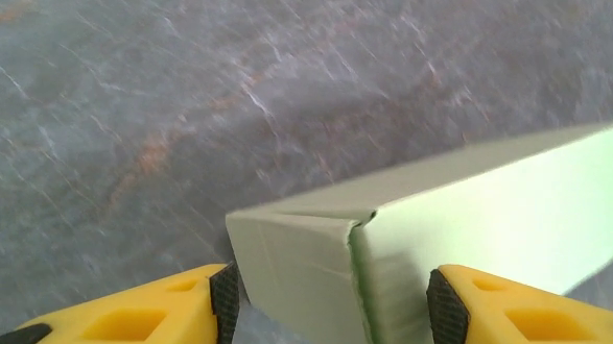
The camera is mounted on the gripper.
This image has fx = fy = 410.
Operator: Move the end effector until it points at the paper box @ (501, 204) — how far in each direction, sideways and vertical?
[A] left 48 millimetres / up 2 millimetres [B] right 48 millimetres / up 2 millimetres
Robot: [B]
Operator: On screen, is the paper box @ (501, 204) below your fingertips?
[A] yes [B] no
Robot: [B]
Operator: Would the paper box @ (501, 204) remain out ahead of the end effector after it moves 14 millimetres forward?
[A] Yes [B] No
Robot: [A]
